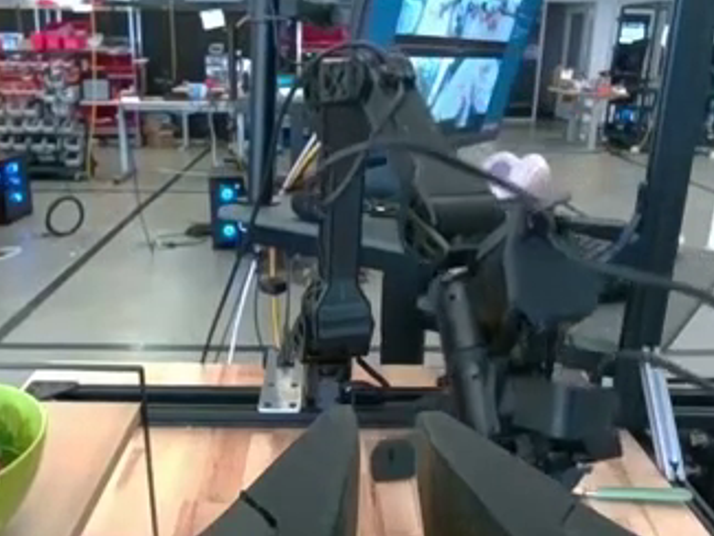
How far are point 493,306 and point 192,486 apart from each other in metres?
0.272

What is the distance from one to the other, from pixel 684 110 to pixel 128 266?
2.902 m

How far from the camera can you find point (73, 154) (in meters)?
4.330

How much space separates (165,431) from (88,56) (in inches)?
163.76

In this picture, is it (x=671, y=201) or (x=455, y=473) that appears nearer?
(x=455, y=473)

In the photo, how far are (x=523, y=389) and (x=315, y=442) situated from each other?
39.1cm

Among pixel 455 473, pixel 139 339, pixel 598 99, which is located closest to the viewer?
pixel 455 473

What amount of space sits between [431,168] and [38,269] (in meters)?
3.036

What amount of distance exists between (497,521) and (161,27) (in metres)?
4.620

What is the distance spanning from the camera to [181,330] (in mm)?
2634

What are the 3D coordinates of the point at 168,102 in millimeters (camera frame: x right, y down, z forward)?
(-1126, -980, 4234)

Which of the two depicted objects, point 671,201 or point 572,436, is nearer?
point 572,436

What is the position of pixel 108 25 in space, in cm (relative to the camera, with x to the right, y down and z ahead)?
(-150.1, -145.9, 429.9)

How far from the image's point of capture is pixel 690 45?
620 millimetres

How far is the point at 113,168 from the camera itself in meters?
4.629

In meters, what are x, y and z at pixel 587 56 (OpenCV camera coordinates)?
(1.323, -1.217, 4.246)

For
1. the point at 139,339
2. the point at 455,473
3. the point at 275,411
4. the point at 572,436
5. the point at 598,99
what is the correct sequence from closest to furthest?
the point at 455,473, the point at 572,436, the point at 275,411, the point at 139,339, the point at 598,99

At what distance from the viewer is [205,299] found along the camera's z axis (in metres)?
2.892

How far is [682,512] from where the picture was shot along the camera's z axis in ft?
1.735

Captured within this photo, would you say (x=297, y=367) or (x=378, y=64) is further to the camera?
(x=297, y=367)

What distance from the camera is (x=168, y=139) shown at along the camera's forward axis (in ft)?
15.343

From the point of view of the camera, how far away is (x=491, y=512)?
0.072 metres

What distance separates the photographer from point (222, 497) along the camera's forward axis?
0.530m
